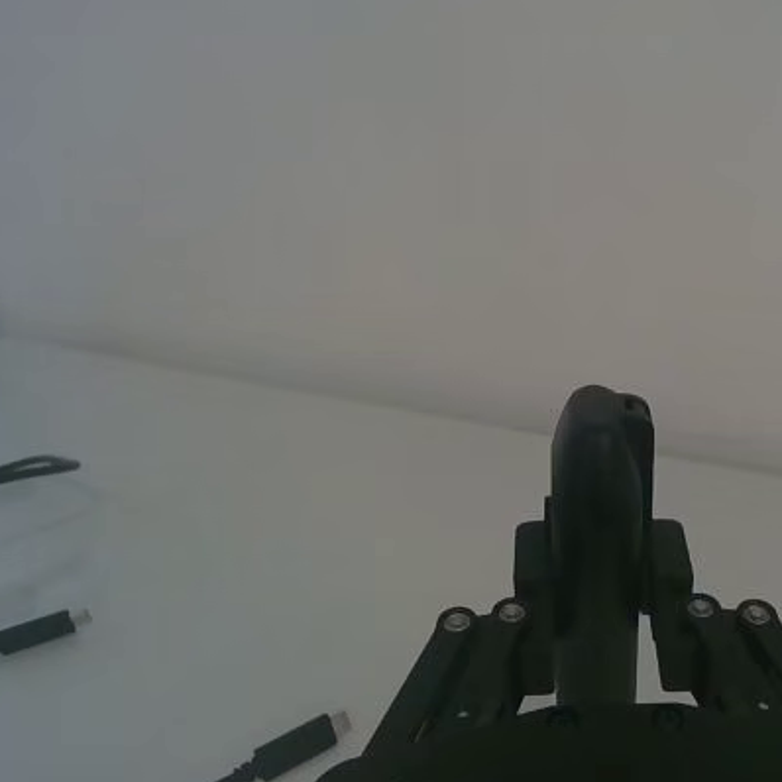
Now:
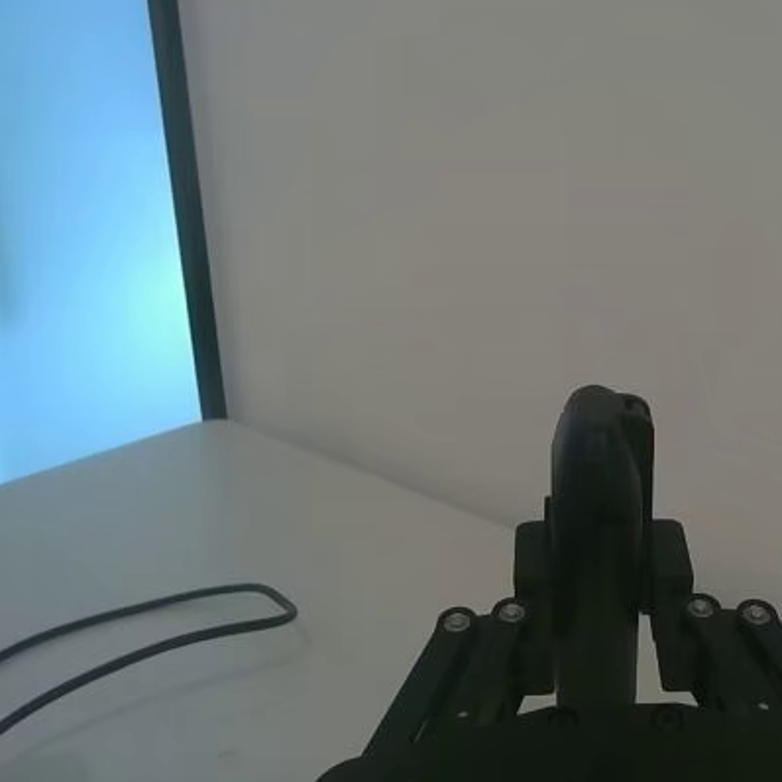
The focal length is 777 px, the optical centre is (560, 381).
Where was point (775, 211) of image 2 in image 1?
[484, 73]
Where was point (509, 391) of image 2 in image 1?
[274, 265]
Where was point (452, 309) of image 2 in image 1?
[208, 191]
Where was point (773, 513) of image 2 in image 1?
[513, 341]
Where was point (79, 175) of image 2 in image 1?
out of view
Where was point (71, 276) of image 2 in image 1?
out of view
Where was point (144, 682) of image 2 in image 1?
out of view
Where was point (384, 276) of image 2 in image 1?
[133, 164]
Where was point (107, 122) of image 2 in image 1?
out of view
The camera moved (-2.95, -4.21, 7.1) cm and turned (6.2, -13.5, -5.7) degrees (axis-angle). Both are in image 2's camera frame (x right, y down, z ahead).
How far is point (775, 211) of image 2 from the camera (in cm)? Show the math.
Match in image 1: (484, 73)
Lens distortion: small
With the camera's turn undone = (484, 73) rotated by (-6.2, 13.5, 5.7) degrees = (694, 168)
Shift in x = 694 - 775 = -81 px
Pixels from centre = 694 - 560 = 134 px
Depth = (focal length · move right - pixels from centre · move ahead) / shift = (777 · (-2.95) - 134 · 7.1) / (-81) = (-2292.15 - 951.4) / (-81) = -3243.55 / (-81) = 40.0 cm
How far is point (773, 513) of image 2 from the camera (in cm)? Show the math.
Match in image 1: (513, 341)
Lens distortion: small
With the camera's turn undone = (513, 341) rotated by (-6.2, 13.5, 5.7) degrees = (697, 430)
Shift in y = 430 - 513 = -83 px
Pixels from centre = 430 - 381 = 49 px
Depth = (focal length · move down - pixels from centre · move ahead) / shift = (777 · (-4.21) - 49 · 7.1) / (-83) = (-3271.17 - 347.9) / (-83) = -3619.07 / (-83) = 43.6 cm
